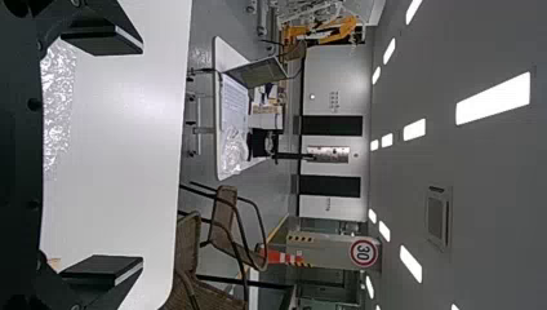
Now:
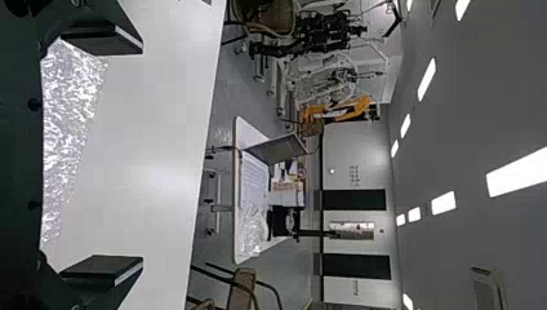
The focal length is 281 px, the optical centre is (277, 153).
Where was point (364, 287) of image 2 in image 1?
[335, 204]
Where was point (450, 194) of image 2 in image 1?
[422, 121]
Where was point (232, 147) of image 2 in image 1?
[212, 70]
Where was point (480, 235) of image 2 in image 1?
[441, 159]
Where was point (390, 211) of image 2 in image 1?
[365, 136]
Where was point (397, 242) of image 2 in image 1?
[369, 165]
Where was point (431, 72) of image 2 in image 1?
out of view
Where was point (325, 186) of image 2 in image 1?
[305, 112]
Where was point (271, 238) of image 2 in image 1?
[251, 158]
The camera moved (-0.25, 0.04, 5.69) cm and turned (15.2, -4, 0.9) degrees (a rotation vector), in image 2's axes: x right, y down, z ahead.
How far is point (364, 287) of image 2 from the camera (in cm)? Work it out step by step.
Same point in image 1: (335, 204)
Lens distortion: small
Without the rotation = (335, 204) rotated by (-15.2, 4, -0.9) degrees = (364, 288)
Shift in y = 288 − 287 = 1 px, too small to triangulate
Depth by eye ≈ 928.5 cm
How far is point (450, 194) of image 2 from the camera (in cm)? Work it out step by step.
Same point in image 1: (422, 121)
Lens distortion: small
Without the rotation = (422, 121) rotated by (-15.2, 4, -0.9) degrees = (449, 194)
Shift in x = 449 − 450 = -1 px, too small to triangulate
Depth by eye ≈ 446.4 cm
